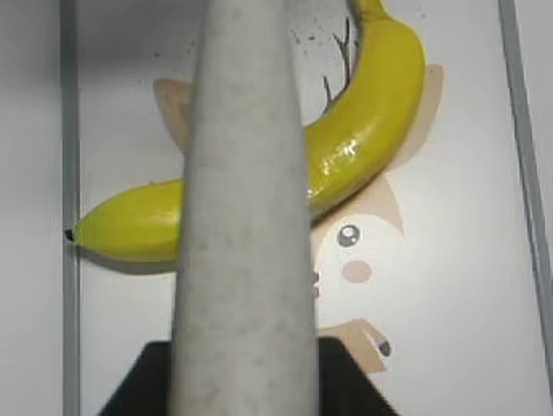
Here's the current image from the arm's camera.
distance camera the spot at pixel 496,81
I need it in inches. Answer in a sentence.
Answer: The camera sees the spot at pixel 496,81 at a depth of 15.2 inches.
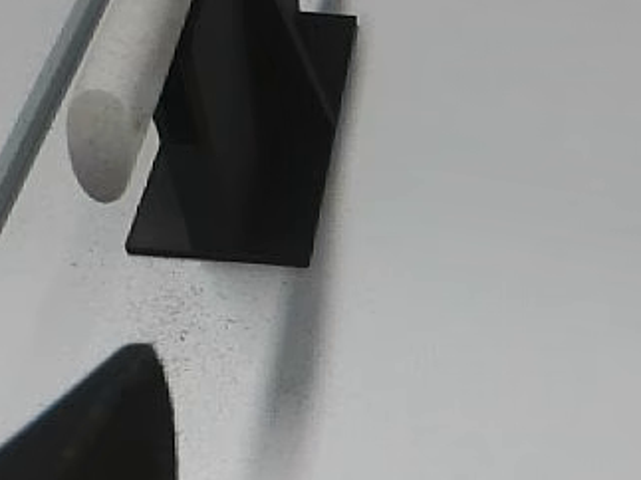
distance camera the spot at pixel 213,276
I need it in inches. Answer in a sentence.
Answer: The camera sees the spot at pixel 213,276 at a depth of 16.7 inches.
